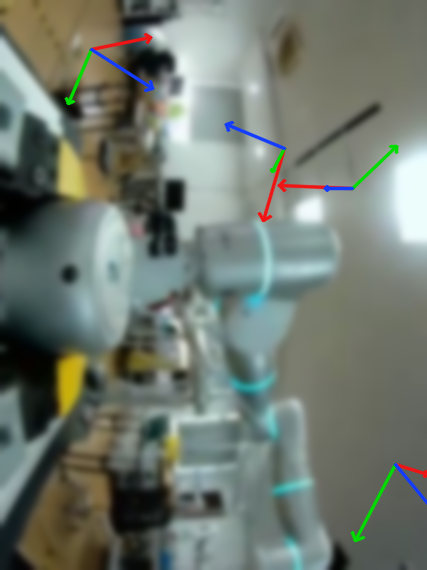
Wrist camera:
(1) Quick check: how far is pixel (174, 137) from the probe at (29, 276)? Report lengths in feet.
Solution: Best guess: 16.5 feet.
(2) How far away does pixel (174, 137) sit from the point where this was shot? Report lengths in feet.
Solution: 14.2 feet, roughly.
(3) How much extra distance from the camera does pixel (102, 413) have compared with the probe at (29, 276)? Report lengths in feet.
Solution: Depth difference is 6.8 feet.
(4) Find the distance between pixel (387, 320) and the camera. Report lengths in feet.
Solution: 6.1 feet or so.
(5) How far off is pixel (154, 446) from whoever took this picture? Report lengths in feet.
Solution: I'd say 12.2 feet.
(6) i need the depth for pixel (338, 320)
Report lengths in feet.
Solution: About 8.5 feet from the camera.
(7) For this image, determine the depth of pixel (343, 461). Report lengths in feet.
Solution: That's 7.0 feet.
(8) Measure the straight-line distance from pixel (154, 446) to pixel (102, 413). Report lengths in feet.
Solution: The distance is about 7.0 feet.
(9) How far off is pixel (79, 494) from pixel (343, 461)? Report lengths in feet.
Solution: Looks like 8.8 feet.
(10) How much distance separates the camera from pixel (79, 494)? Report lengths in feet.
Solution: The depth is 5.8 feet.
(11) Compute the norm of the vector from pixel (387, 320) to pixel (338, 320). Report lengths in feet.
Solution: About 2.4 feet, straight-line.
